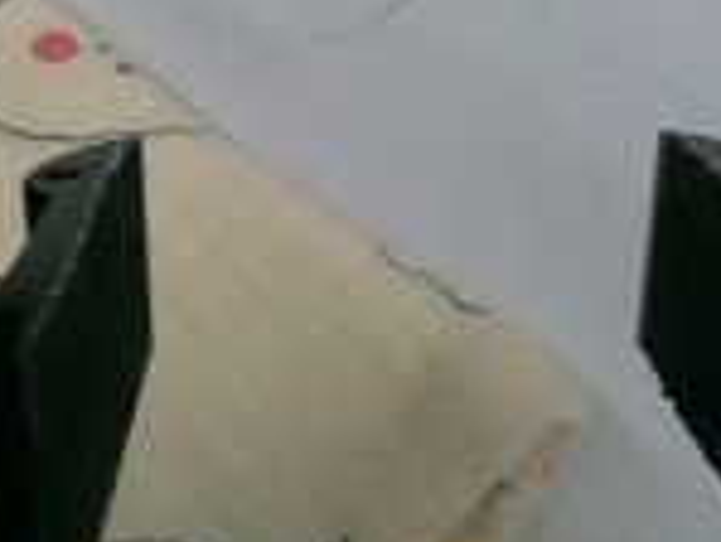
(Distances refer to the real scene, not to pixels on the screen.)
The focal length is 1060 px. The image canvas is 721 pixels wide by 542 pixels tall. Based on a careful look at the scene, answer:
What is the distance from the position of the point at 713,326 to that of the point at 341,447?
0.171 ft

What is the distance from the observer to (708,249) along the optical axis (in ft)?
0.30

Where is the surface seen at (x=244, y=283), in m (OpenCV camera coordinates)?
(-0.016, 0.001, 0.143)

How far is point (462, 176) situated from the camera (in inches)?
6.66

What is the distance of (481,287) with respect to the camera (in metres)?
0.16

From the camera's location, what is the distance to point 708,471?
144 mm

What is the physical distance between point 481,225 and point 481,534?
0.166 feet

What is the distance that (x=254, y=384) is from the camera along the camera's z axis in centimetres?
13.5

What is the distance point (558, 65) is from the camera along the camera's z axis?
0.18 m

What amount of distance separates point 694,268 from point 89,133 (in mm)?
96

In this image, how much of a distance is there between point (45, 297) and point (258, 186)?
0.253 feet

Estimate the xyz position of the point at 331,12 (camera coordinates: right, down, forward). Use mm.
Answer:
(-5, -47, 188)

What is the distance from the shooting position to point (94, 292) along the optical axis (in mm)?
83

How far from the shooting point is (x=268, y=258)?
5.66 inches

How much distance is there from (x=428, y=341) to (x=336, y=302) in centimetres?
1.4

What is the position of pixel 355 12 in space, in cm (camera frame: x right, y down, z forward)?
(-0.1, -4.7, 18.7)

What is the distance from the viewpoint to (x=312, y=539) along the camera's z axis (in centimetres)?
12.0
